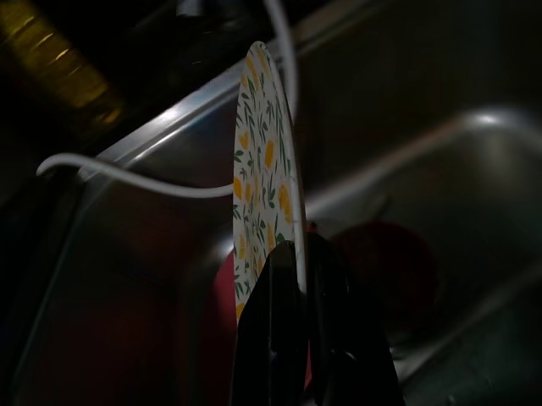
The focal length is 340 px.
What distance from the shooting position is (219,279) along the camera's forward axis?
431mm

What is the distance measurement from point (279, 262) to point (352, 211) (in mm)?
353

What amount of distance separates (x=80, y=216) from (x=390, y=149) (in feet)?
1.171

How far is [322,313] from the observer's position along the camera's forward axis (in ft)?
0.228

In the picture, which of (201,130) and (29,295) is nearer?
(29,295)

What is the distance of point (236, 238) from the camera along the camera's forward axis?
0.221 metres

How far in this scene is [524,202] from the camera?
329 millimetres

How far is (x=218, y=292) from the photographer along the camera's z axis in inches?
16.73

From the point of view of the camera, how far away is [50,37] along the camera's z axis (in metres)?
0.343

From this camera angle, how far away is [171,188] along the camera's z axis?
36.6 cm

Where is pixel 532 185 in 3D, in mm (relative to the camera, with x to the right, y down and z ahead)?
(257, -10, 330)

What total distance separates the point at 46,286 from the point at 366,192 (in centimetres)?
34.8

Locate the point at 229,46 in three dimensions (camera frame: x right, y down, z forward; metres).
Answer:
(-0.042, -0.158, 0.360)

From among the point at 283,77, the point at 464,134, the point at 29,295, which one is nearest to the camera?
the point at 29,295

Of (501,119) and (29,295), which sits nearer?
(29,295)

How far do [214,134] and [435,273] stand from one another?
25.8 cm

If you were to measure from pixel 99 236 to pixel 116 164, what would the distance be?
8.1 centimetres

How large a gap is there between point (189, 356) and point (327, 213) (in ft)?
0.773

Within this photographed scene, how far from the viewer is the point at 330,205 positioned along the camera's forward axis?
43.2cm

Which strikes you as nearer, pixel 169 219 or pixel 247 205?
pixel 247 205

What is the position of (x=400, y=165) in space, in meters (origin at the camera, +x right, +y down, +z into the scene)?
(0.157, -0.037, 0.408)

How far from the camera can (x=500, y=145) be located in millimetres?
362

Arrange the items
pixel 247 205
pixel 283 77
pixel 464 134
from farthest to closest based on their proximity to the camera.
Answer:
pixel 464 134 > pixel 283 77 > pixel 247 205
